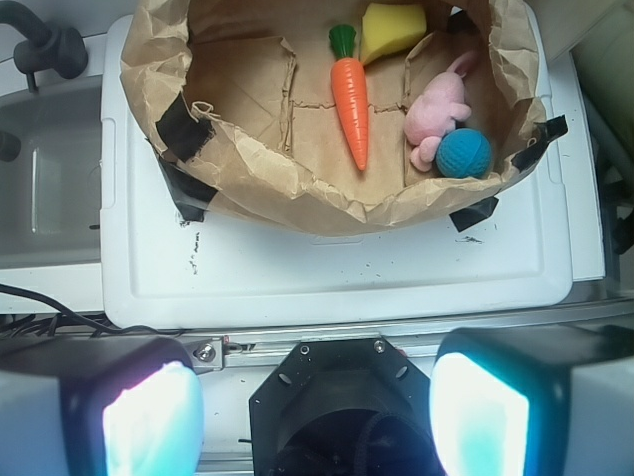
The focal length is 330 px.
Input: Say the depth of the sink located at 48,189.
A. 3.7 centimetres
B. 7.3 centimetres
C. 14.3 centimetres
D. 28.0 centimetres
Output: D
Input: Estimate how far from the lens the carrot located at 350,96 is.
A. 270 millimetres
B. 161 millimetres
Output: A
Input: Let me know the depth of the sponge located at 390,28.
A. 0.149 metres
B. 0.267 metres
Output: B
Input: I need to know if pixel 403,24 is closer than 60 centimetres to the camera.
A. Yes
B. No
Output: A
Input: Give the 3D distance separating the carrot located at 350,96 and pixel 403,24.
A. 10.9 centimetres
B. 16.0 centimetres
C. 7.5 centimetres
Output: C
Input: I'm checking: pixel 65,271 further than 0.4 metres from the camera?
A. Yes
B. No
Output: B
